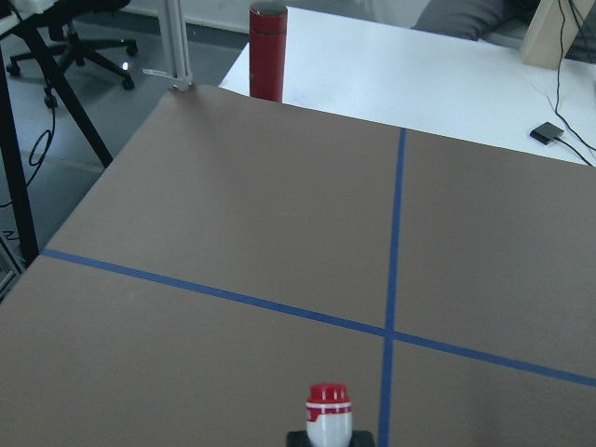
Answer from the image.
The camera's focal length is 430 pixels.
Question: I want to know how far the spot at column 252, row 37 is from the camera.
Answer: 28.7 in

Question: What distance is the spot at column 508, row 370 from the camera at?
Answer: 17.7 in

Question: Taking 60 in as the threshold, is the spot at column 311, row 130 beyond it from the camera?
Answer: nope

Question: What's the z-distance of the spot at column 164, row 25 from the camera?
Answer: 26.2 in

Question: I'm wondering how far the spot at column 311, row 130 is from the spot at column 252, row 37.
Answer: 7.6 in

